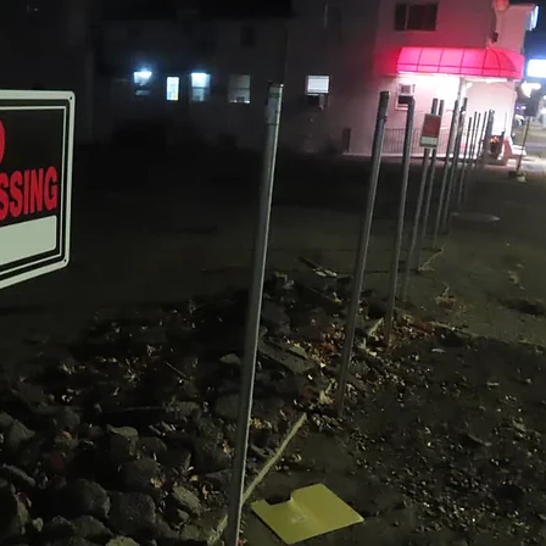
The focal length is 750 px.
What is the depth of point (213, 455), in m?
4.270
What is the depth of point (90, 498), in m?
3.592
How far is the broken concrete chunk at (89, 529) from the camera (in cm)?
343.4
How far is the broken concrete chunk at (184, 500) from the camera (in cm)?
389.5
